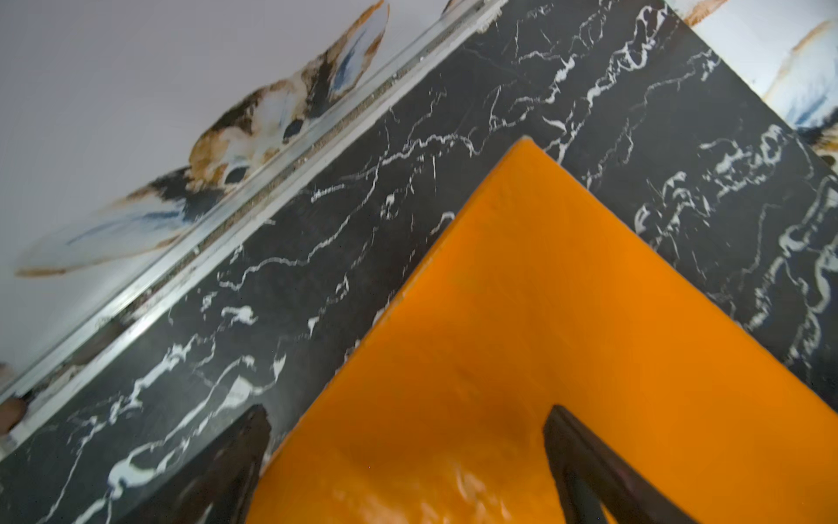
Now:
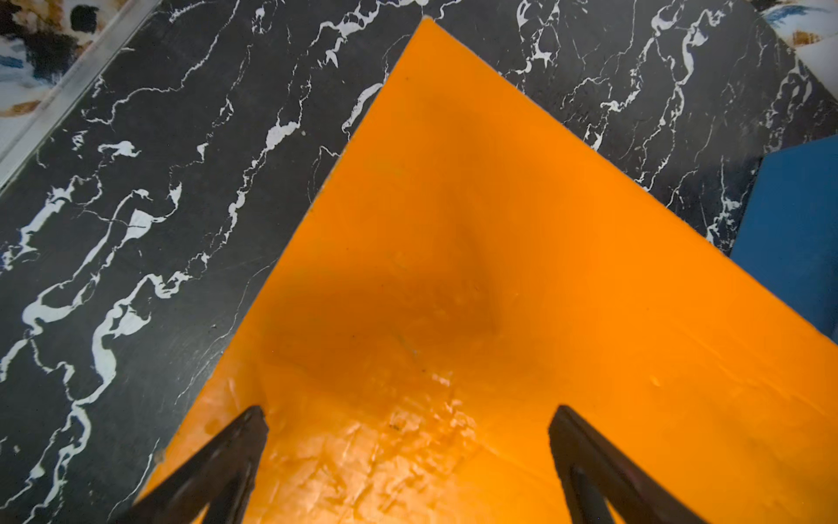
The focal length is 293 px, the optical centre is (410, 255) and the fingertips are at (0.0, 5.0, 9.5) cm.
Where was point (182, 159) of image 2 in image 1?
[292, 331]
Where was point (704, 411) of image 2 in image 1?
out of view
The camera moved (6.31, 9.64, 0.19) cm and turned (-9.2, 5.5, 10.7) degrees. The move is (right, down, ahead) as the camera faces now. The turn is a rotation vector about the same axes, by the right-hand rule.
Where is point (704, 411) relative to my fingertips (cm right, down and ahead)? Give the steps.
Match in image 1: out of view, so can't triangulate
Depth ~ 15.0 cm
Right of the camera ~ 15.1 cm
Down from the camera ~ 7.5 cm
From the fingertips = (right, down, depth) - fingertips = (15.1, 7.5, 15.0) - (0.0, 5.0, 9.5) = (15.1, 2.5, 5.5) cm
Between the fingers? no
